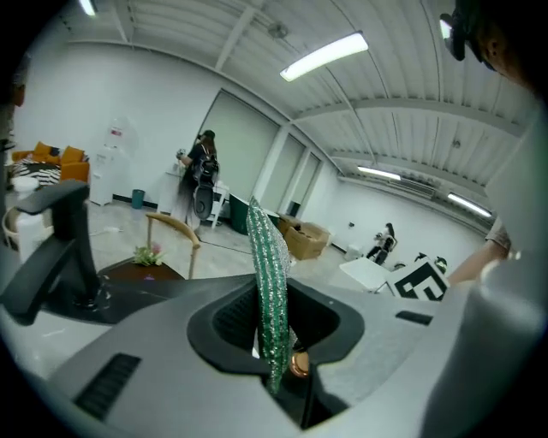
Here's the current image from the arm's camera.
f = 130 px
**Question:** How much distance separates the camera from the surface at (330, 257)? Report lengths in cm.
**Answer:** 319.7cm.

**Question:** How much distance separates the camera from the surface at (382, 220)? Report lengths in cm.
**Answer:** 347.9cm.

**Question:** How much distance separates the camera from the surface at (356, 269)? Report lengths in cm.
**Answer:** 131.6cm.

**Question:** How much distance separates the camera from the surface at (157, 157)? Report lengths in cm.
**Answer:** 162.8cm.

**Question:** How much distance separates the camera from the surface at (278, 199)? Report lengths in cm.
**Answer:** 360.3cm.

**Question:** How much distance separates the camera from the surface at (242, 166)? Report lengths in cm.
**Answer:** 271.1cm.

